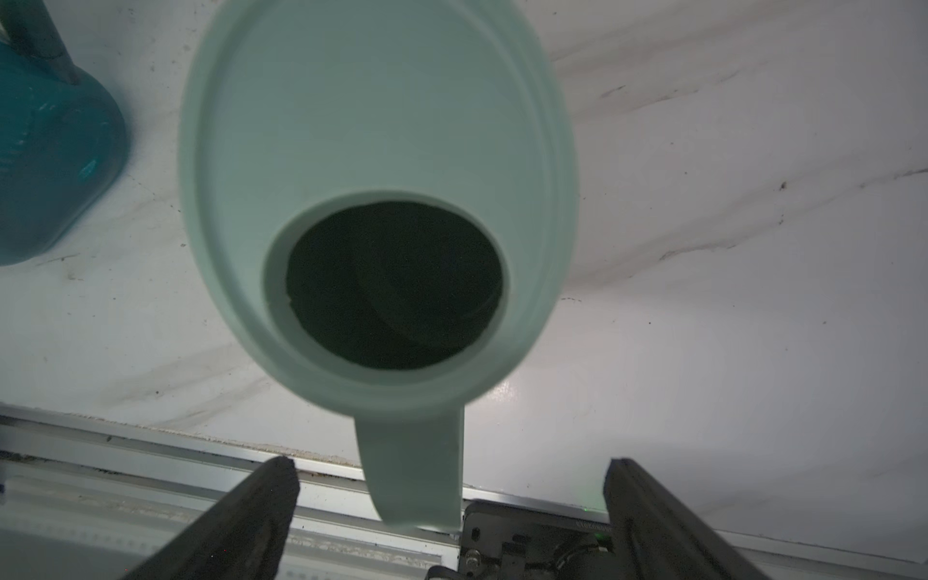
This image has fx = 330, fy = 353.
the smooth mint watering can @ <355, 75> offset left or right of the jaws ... 0.017 m left
